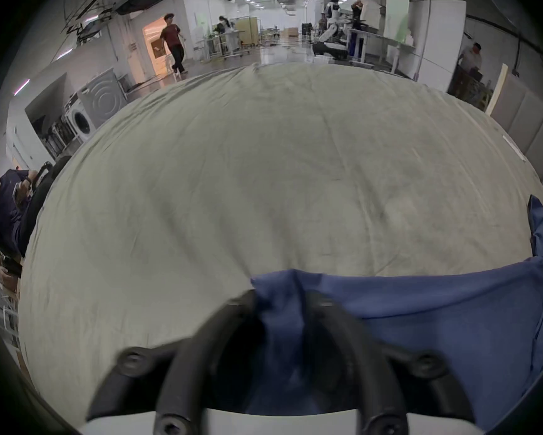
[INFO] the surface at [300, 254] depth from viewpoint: 5 inches.
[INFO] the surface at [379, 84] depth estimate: 13 inches.
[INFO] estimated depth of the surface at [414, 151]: 7 inches.
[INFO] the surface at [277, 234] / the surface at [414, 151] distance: 8 inches.
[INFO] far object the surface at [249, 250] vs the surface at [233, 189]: The surface at [233, 189].
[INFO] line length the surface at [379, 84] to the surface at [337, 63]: 128 inches.
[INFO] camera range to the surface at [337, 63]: 90 inches.
